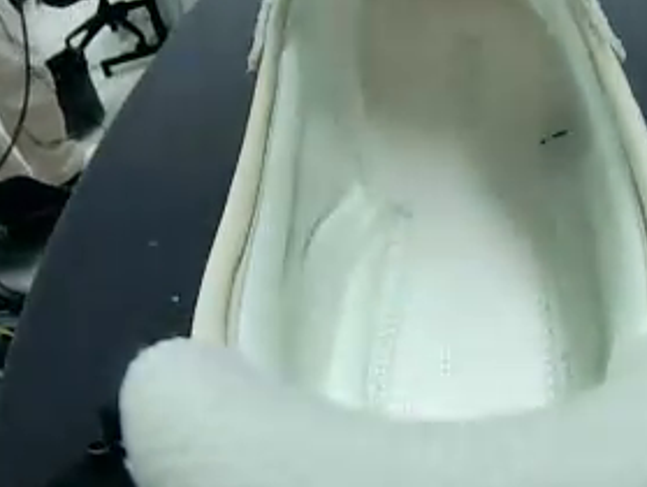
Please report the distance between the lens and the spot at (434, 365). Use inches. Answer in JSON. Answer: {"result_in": 5.0}
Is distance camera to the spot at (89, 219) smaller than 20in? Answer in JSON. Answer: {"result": true}
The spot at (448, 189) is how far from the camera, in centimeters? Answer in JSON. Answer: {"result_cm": 15.5}
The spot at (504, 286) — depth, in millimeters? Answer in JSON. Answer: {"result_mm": 133}
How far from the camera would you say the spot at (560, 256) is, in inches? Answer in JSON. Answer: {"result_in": 5.1}
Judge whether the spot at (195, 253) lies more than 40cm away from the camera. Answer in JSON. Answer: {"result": false}
